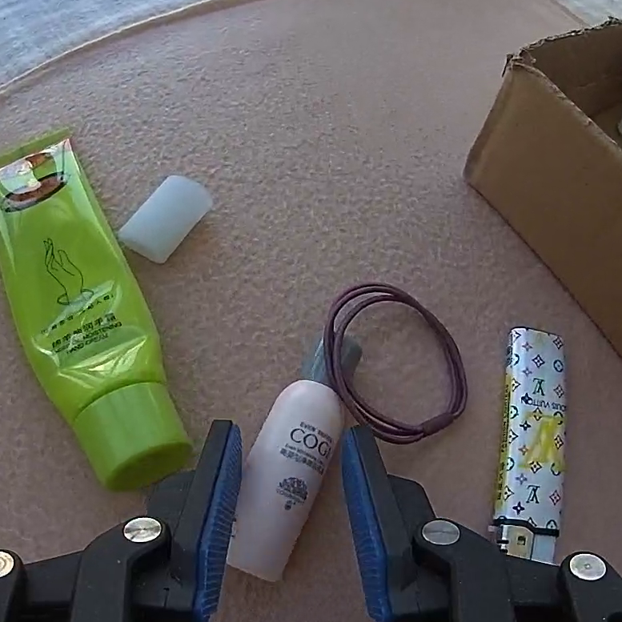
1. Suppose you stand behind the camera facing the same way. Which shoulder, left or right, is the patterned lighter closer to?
Right.
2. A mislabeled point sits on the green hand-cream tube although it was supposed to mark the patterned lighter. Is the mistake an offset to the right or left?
Left.
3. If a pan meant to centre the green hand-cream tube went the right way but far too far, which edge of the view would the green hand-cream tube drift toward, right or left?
Right.
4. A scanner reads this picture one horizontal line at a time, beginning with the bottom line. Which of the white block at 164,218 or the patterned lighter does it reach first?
The patterned lighter.
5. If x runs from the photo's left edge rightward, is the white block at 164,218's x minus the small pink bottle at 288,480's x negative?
Yes.
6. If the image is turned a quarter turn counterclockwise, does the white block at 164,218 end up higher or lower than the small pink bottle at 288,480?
Lower.
